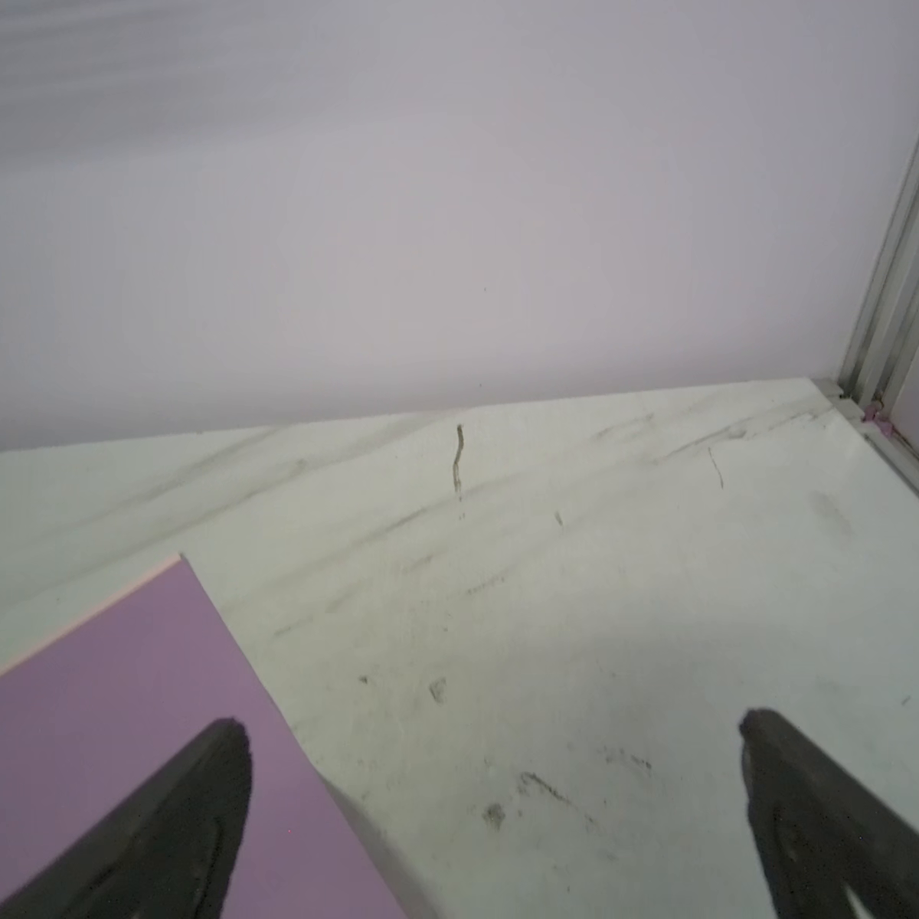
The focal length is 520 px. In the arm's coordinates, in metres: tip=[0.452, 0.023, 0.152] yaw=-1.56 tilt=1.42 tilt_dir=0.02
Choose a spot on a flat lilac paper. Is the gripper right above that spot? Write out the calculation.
Flat lilac paper: pixel (39, 757)
Where the gripper would land: below the picture
Offset right in the picture ≈ -0.214 m
Offset up in the picture ≈ 0.069 m
Picture right, in the arm's axes = (cos(yaw), sin(yaw)) = (cos(-1.56), sin(-1.56)) = (0.011, -1.000)
Picture up, in the arm's axes = (-sin(yaw), cos(yaw)) = (1.000, 0.011)
Move = offset right × picture right + offset up × picture up = -0.214 × (0.011, -1.000) + 0.069 × (1.000, 0.011) = (0.067, 0.215) m
Goal = tip + move = (0.452, 0.023) + (0.067, 0.215) = (0.519, 0.238) m
Length of the move = √(0.067² + 0.215²) = 0.225 m
Lined up (within 0.02 m)? 0.225 ≥ 0.02, so no
